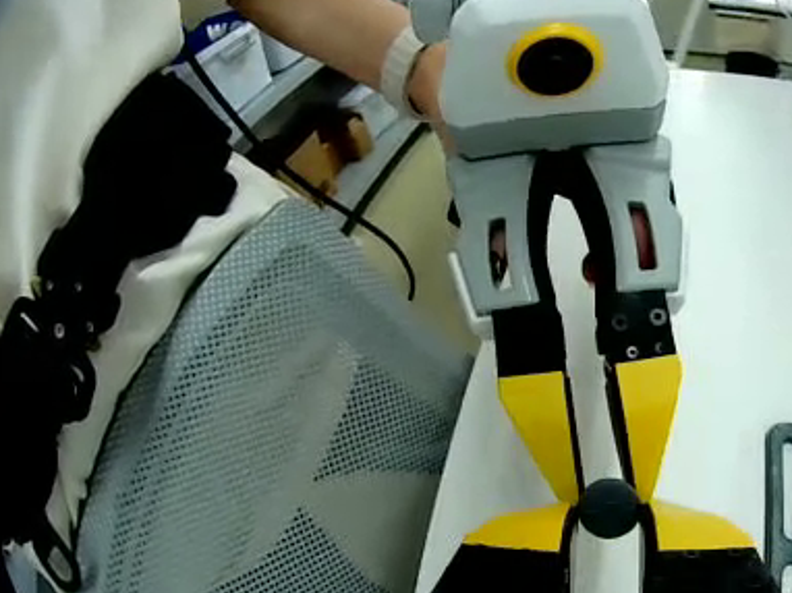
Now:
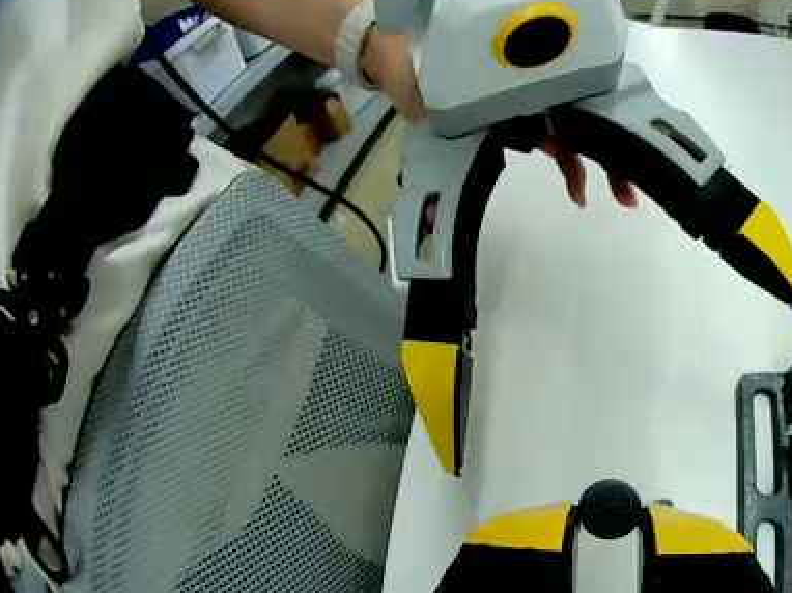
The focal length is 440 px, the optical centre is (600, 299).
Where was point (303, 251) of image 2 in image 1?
[343, 284]
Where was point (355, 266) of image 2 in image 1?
[394, 302]
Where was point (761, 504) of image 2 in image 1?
[788, 548]
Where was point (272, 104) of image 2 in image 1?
[296, 120]
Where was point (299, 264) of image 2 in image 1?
[338, 296]
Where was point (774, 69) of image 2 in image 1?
out of view
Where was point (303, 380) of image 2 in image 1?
[335, 411]
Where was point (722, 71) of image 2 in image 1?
[752, 118]
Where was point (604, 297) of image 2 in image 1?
hidden
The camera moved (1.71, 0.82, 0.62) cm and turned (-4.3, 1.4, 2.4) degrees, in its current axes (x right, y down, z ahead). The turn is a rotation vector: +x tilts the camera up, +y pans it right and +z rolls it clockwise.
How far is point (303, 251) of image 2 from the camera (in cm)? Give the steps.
Match in image 1: (343, 284)
Lens distortion: too large to triangulate
Estimated depth: about 20.5 cm
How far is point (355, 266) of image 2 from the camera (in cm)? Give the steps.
Match in image 1: (394, 302)
Lens distortion: too large to triangulate
Estimated depth: about 23.2 cm
